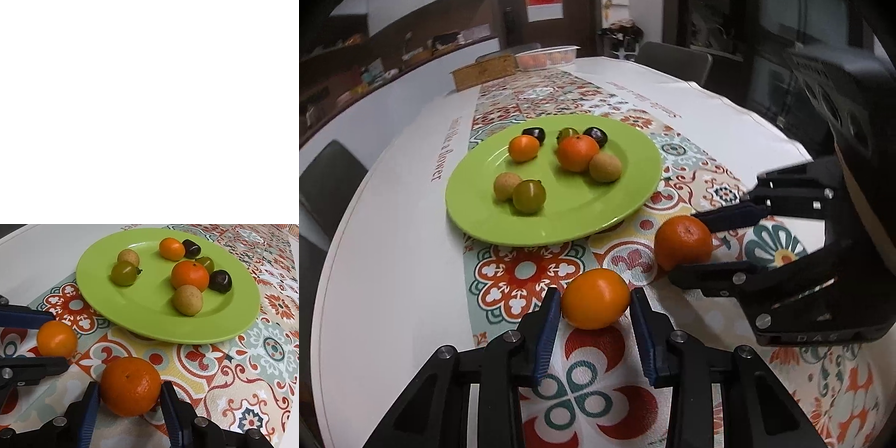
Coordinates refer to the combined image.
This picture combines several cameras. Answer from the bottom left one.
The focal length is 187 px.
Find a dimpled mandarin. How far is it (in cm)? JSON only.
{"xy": [130, 386], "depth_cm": 10.5}
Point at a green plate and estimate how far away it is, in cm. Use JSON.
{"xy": [227, 321], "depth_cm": 15.6}
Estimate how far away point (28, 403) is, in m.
0.13
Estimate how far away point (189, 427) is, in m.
0.08
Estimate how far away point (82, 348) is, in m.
0.16
